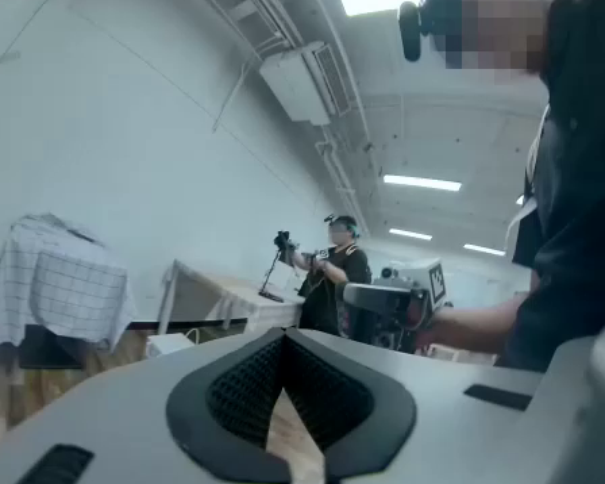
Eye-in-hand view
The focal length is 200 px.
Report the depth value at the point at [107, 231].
Its depth is about 1.14 meters.
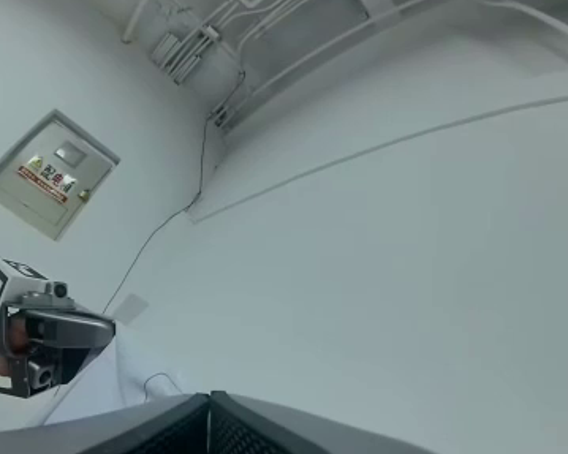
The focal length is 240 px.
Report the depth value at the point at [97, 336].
Its depth is about 0.14 meters.
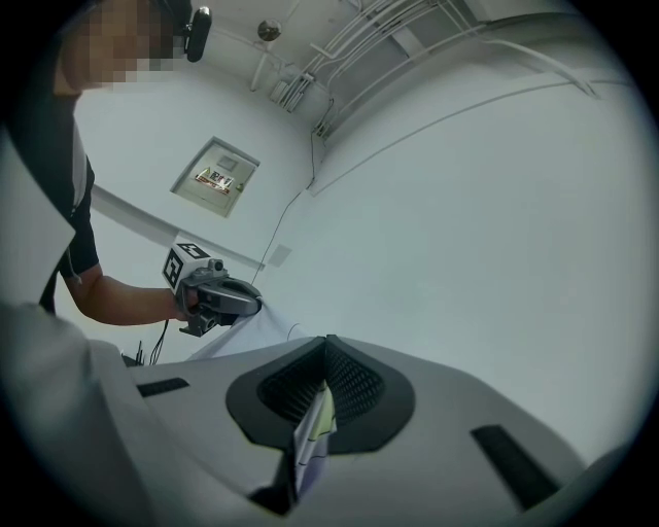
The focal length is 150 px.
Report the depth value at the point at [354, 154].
Its depth is about 0.92 meters.
